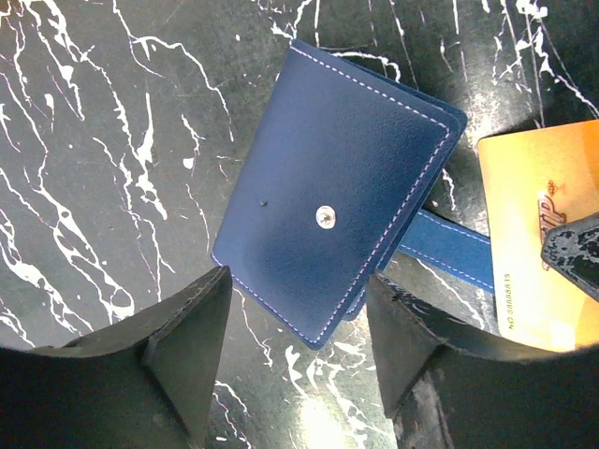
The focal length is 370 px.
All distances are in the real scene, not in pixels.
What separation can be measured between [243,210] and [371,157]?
62 mm

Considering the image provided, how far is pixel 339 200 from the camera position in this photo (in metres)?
0.138

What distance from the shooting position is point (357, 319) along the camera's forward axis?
0.601ft

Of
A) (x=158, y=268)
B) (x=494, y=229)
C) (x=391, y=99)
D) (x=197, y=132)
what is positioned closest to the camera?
(x=391, y=99)

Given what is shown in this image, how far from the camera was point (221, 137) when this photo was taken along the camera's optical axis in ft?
0.575

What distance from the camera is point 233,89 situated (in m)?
0.166

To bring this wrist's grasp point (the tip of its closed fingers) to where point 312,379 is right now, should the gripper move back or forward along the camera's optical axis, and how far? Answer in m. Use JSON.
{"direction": "forward", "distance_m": 0.054}

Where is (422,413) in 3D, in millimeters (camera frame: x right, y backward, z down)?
(26, -78, 40)

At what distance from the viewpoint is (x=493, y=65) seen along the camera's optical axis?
0.441 feet

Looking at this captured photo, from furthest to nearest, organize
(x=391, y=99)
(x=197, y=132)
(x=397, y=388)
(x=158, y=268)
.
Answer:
(x=158, y=268), (x=197, y=132), (x=391, y=99), (x=397, y=388)

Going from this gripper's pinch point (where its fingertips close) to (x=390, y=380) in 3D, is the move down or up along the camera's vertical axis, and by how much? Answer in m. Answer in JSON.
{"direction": "down", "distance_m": 0.025}

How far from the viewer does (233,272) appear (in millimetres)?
171

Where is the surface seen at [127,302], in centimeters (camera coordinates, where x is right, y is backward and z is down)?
(-10.8, -22.7, 4.7)

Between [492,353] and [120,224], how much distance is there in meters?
0.203

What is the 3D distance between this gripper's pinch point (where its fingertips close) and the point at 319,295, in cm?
1.2

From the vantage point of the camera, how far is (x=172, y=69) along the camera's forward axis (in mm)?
172

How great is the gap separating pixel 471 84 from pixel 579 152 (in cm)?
4.5

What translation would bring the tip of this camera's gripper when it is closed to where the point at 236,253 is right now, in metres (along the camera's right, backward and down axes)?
(-0.028, -0.019, -0.008)

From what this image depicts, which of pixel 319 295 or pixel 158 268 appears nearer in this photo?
pixel 319 295

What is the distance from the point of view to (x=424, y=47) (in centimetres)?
13.9

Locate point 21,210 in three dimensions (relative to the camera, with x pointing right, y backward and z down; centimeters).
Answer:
(-17.9, -23.1, -1.1)

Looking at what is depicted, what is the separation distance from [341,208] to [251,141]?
6.1 centimetres

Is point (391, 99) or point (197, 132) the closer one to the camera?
point (391, 99)

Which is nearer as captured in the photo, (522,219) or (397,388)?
(397,388)

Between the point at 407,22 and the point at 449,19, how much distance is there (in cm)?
1.5

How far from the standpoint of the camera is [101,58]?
0.182 metres

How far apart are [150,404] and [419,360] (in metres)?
0.057
